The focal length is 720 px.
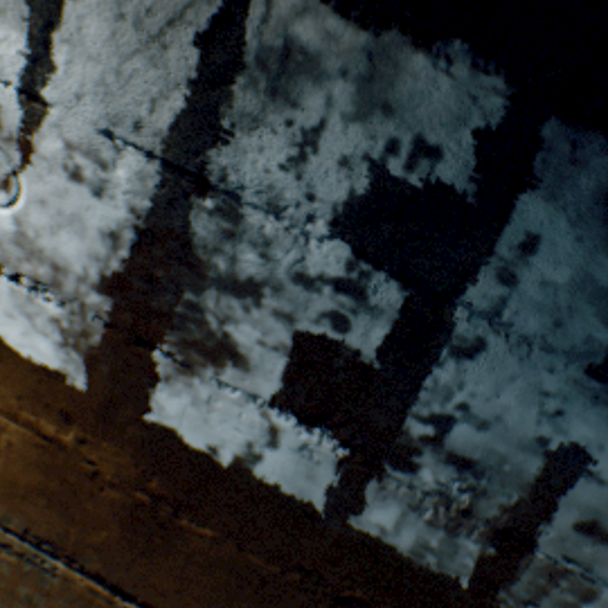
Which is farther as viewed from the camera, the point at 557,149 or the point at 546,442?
the point at 546,442

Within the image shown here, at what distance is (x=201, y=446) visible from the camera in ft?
4.42

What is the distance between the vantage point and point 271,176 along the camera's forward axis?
3.28 ft

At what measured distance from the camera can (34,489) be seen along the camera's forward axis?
1.61 m

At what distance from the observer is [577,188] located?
0.82 metres

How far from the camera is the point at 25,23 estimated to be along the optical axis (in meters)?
1.04

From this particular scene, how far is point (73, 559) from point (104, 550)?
98mm

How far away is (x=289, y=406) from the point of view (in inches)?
47.7

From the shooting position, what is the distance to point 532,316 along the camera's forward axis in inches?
36.9

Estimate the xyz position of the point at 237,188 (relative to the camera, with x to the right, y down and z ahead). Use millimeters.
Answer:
(-85, -168, 1035)

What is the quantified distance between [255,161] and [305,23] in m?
0.21

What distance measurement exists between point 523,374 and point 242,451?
0.53m

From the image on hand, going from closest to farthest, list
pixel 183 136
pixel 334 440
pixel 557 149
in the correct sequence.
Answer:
pixel 557 149 < pixel 183 136 < pixel 334 440

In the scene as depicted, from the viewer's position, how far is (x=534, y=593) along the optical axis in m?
1.20

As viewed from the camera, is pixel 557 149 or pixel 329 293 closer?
pixel 557 149

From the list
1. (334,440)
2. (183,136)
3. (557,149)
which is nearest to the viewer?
(557,149)

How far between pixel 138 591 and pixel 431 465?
770mm

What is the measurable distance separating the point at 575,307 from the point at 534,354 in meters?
0.10

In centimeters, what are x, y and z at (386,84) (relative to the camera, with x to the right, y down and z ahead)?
(10, -27, 86)

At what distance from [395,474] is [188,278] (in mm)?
443

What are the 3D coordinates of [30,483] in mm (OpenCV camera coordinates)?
(-496, 320, 1606)

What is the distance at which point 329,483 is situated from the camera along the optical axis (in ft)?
4.14

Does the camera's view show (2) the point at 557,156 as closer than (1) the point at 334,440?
Yes
